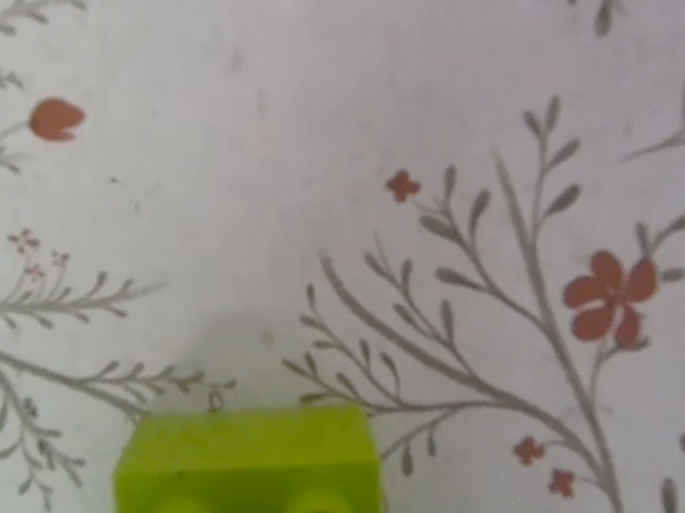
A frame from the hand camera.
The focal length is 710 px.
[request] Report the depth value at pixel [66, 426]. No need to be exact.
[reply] Relative to the camera, pixel [66, 426] sits at a depth of 10 centimeters.
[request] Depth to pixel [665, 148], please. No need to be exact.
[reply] In camera coordinates, pixel [665, 148] has a depth of 10 centimeters.
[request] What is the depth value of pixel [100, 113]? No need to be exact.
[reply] The camera's distance to pixel [100, 113] comes out to 9 centimeters.
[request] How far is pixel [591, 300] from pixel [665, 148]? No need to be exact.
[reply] Pixel [665, 148] lies at a distance from pixel [591, 300] of about 2 centimeters.
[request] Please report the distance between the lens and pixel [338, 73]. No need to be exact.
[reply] The picture puts pixel [338, 73] at a depth of 10 centimeters.
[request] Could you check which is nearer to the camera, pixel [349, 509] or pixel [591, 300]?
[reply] For pixel [349, 509] versus pixel [591, 300], closer to the camera is pixel [349, 509].
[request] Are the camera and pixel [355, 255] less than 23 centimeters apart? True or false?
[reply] True
